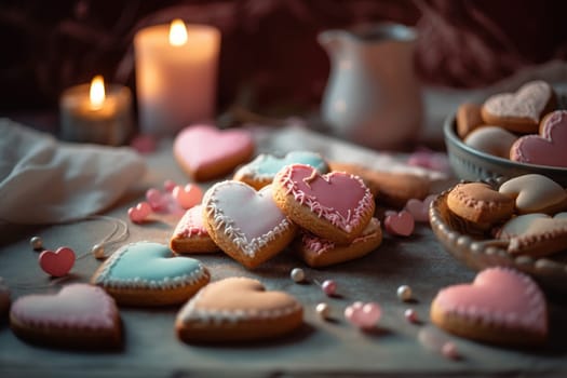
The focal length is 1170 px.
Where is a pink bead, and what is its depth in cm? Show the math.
Location: (363, 314)
Opposite edges: (345, 314), (380, 314)
Apparent size = 380 − 345 = 35 px
Actual size ≈ 2.0 cm
Depth = focal length × actual size / apparent size = 1170 × 2.0 / 35 = 66.9 cm
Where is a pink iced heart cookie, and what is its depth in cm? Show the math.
Location: (494, 309)
Opposite edges: (431, 305), (547, 312)
Apparent size = √((547 − 431)² + (312 − 305)²) = 116 px
Actual size ≈ 6.4 cm
Depth = focal length × actual size / apparent size = 1170 × 6.4 / 116 = 64.6 cm
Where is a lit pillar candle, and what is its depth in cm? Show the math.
Location: (176, 76)
Opposite edges: (165, 133), (183, 22)
Apparent size = √((183 − 165)² + (133 − 22)²) = 112 px
Actual size ≈ 9.2 cm
Depth = focal length × actual size / apparent size = 1170 × 9.2 / 112 = 96.1 cm
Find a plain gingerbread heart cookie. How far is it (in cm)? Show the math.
Location: (238, 312)
Opposite edges: (177, 316), (302, 309)
Apparent size = √((302 − 177)² + (316 − 309)²) = 125 px
Actual size ≈ 7.0 cm
Depth = focal length × actual size / apparent size = 1170 × 7.0 / 125 = 65.5 cm
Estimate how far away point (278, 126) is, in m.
0.988
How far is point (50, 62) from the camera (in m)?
1.016
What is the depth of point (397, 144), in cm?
93.3
